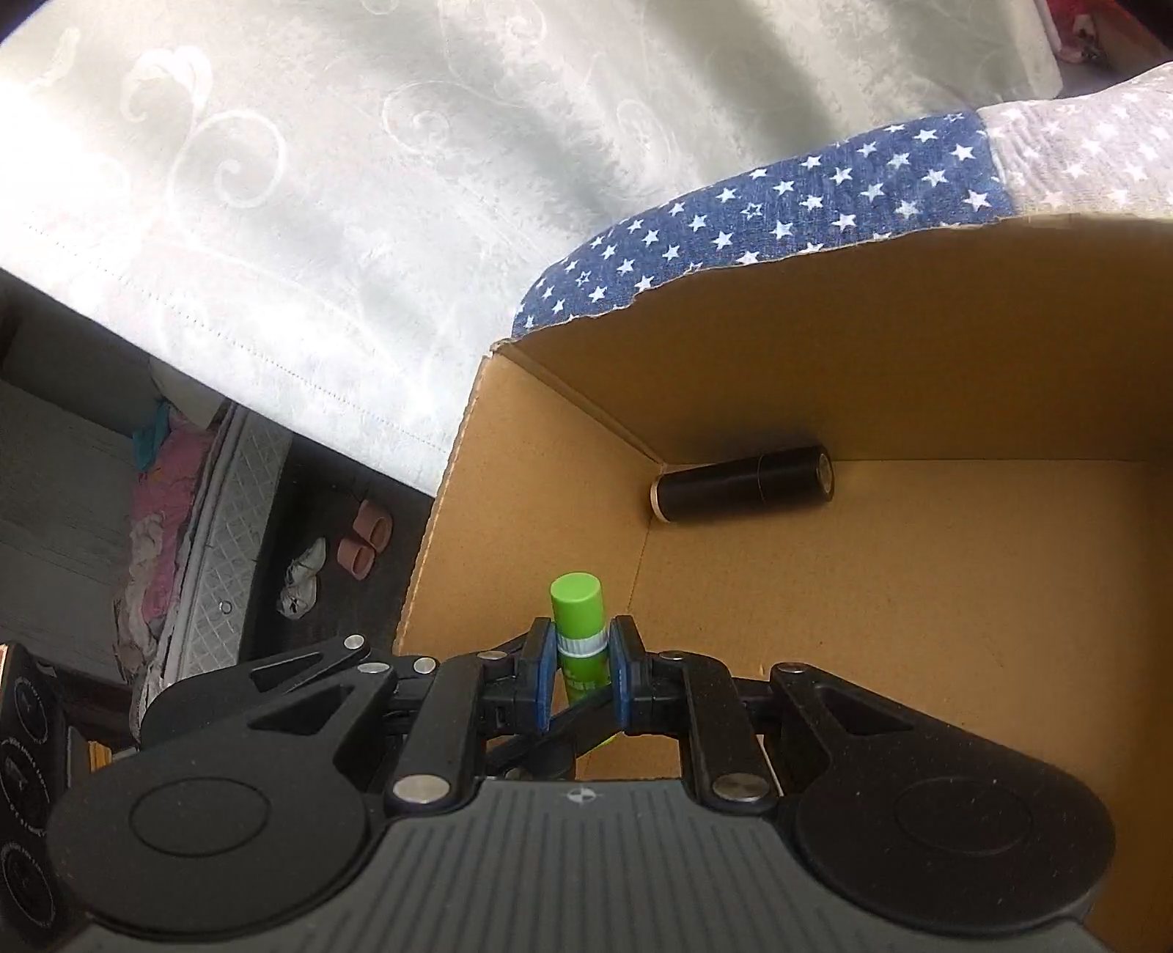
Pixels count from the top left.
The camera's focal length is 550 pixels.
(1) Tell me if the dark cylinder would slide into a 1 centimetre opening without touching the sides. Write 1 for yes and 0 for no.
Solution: 0
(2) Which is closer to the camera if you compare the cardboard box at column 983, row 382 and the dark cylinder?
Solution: cardboard box
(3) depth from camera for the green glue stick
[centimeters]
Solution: 12.1
